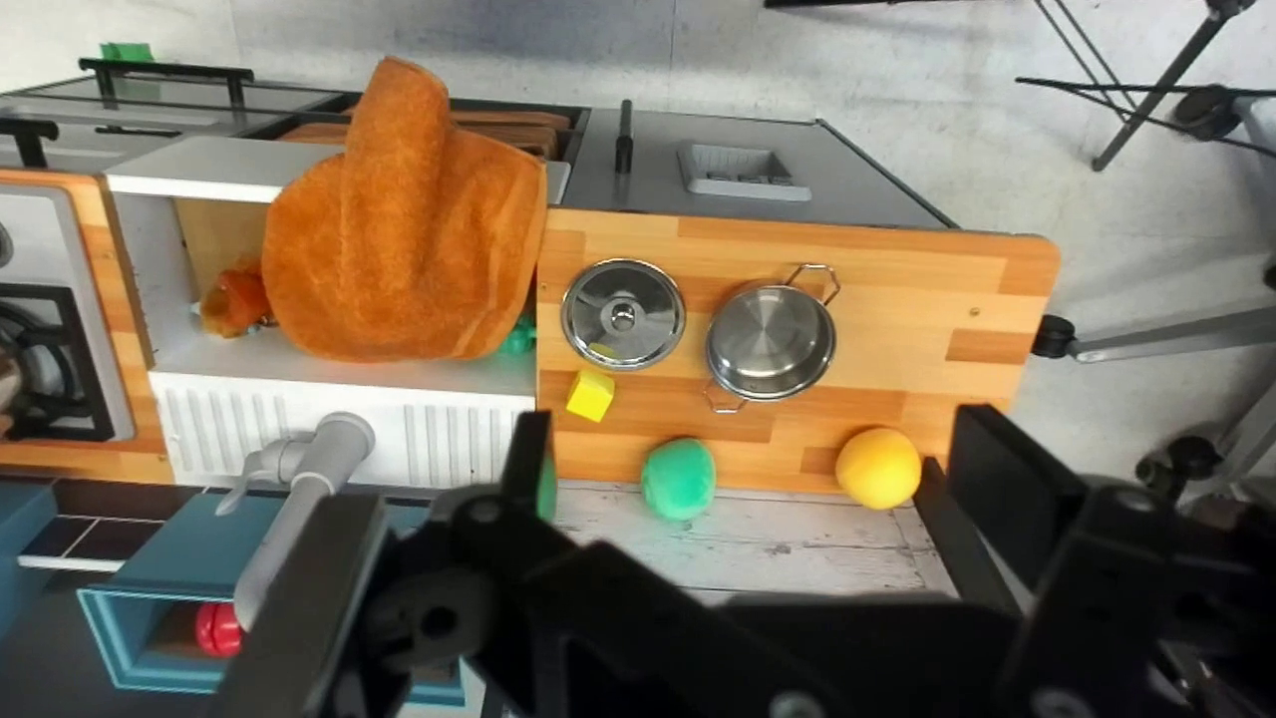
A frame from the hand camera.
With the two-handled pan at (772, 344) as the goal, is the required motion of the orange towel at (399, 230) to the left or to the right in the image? Right
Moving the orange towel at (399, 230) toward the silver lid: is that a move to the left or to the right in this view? Right
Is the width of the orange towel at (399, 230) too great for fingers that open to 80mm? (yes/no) Yes
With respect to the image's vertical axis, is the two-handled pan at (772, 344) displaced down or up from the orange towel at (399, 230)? Down
